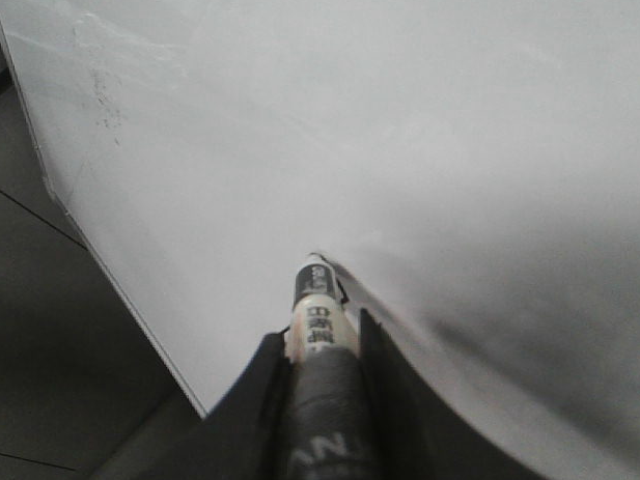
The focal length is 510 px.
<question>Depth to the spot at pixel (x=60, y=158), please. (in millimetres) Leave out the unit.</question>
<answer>564</answer>
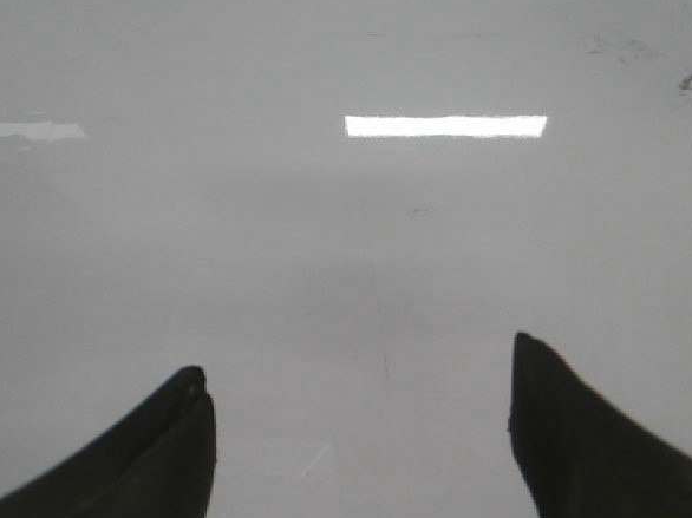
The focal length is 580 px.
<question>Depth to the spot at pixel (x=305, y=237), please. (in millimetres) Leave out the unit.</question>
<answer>338</answer>
